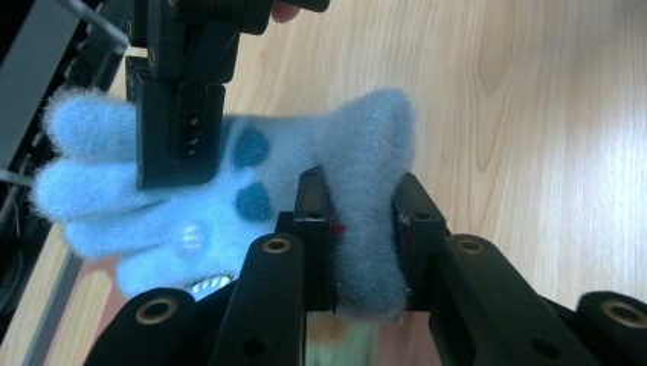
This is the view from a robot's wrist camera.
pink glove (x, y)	not in frame
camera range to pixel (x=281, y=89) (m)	0.326
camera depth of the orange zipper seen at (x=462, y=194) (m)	can't see any orange zipper
